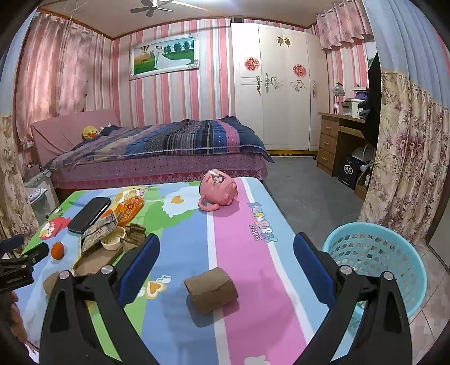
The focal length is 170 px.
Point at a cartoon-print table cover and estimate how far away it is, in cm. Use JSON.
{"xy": [277, 313], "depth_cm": 17.0}
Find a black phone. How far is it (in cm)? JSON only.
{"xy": [99, 204], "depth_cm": 39.8}
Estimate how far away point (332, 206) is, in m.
1.245
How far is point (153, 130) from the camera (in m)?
1.790
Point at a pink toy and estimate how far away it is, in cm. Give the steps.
Location: (218, 188)
Edges: (217, 209), (219, 170)
Span in the image = √((219 − 217)² + (209 − 170)²) = 39 px
Real span ≈ 9.1 cm
Depth = focal length × real span / span in the image = 170 × 9.1 / 39 = 39.7 cm
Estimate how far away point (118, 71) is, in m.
2.330
